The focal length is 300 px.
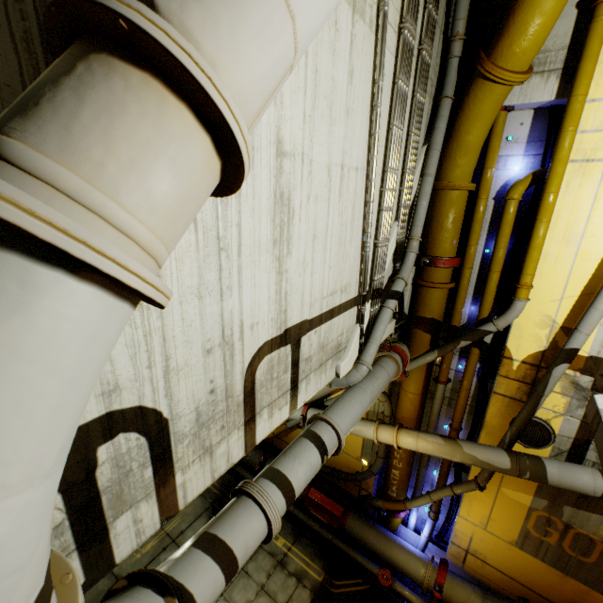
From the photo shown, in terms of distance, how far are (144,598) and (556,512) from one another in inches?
355

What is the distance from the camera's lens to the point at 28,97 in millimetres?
701

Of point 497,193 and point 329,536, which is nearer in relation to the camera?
point 497,193

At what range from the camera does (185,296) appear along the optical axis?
2.41 metres

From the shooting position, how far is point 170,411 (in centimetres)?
253

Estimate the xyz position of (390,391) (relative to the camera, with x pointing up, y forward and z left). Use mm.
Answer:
(-2702, 9055, -2674)

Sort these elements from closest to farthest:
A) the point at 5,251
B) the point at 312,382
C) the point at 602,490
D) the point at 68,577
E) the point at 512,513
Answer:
the point at 5,251, the point at 68,577, the point at 312,382, the point at 602,490, the point at 512,513

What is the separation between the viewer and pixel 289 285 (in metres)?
3.53

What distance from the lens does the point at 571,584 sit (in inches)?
281

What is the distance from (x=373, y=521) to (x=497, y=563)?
3.30m

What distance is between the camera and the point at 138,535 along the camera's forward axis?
8.34 ft

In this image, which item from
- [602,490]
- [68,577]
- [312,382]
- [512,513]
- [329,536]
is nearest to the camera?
[68,577]

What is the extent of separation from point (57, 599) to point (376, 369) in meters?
5.25

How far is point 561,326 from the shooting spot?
611cm

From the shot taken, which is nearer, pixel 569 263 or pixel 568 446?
pixel 569 263

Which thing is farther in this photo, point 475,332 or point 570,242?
point 475,332

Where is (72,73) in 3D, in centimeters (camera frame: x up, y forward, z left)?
(54, 72, 55)

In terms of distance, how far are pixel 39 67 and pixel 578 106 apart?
7.14 m

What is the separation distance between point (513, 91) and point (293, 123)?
17.6 feet

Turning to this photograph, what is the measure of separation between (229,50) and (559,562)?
37.1ft

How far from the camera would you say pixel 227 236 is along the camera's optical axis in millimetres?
2621

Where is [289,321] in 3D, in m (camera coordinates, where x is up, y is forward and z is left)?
(-0.25, 3.69, 0.14)

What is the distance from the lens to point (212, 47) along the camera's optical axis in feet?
2.77
